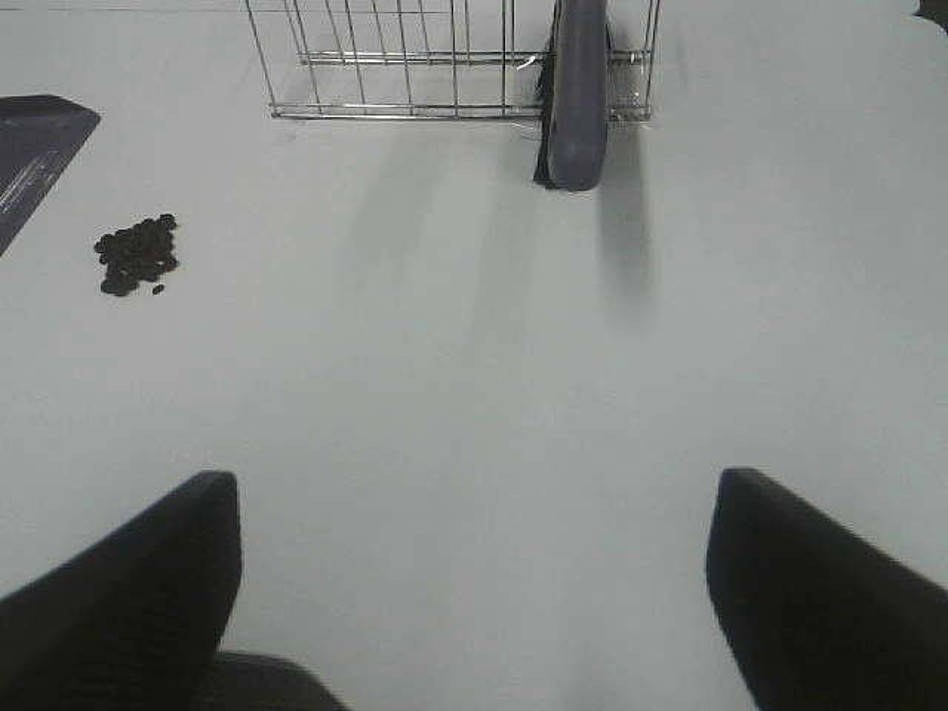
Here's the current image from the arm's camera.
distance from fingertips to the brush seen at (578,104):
28.4 centimeters.
